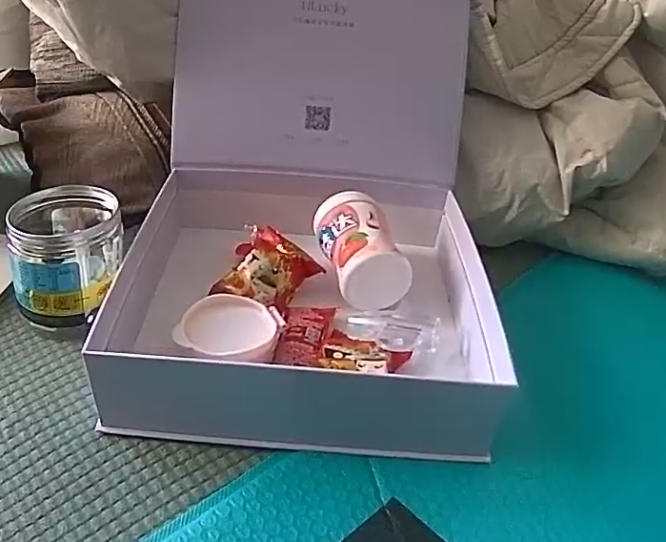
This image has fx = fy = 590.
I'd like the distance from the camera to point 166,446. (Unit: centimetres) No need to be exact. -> 30 centimetres
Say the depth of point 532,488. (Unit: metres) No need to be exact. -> 0.30 metres
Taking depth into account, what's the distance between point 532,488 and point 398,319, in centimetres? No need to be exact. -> 14 centimetres
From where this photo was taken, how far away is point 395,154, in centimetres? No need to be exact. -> 45 centimetres
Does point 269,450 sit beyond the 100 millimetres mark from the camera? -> Yes
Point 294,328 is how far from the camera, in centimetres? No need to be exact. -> 37 centimetres
